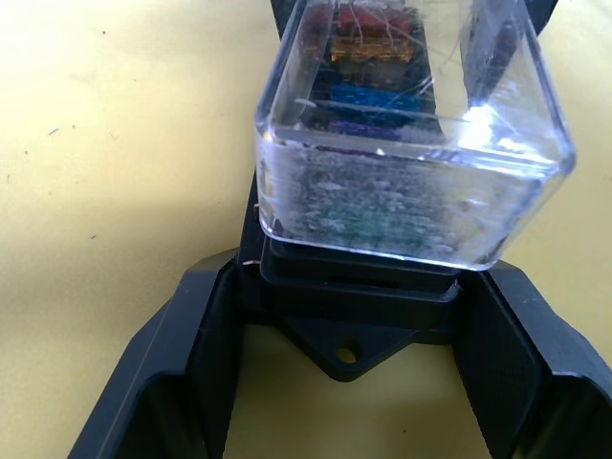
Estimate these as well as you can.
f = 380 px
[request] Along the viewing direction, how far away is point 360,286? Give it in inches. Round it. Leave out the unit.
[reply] 3
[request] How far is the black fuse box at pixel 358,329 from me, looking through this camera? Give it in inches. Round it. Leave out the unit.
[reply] 3
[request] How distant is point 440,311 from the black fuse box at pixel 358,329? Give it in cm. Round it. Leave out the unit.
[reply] 2
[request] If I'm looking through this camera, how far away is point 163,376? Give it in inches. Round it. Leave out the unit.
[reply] 2
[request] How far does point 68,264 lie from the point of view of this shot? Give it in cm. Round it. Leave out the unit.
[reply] 10
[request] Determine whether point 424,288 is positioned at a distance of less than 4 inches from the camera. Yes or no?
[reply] yes
